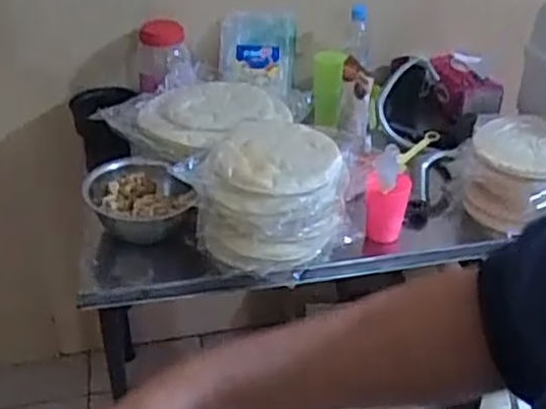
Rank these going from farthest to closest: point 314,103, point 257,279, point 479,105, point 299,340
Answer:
point 479,105, point 314,103, point 257,279, point 299,340

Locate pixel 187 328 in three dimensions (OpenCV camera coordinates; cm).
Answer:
(-23.2, 33.9, 198.5)

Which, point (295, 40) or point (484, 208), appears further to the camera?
point (295, 40)

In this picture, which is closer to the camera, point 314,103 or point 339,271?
point 339,271

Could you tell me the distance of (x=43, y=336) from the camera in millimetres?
1921

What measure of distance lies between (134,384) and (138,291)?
0.926m

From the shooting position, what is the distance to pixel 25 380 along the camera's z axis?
179.9cm

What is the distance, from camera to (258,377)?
0.448 metres

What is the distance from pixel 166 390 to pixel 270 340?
7.1cm

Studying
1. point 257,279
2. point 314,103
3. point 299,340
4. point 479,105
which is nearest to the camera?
point 299,340

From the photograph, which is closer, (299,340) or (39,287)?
(299,340)

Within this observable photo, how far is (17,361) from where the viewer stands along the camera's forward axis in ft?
6.359

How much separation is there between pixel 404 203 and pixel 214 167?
0.352 meters

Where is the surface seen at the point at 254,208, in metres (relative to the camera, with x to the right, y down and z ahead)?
(-0.028, 0.005, 1.070)

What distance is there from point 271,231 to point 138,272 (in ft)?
0.831

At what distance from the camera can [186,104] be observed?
4.533 ft

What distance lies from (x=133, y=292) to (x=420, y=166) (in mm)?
605

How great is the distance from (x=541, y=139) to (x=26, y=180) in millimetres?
1033

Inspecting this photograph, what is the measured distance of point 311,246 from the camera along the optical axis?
3.792 ft

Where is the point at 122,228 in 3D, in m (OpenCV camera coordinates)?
(-0.236, 0.038, 1.146)

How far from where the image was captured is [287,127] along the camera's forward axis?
4.163ft

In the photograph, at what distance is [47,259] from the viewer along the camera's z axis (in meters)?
1.736

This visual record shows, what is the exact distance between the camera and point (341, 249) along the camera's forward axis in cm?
121.0
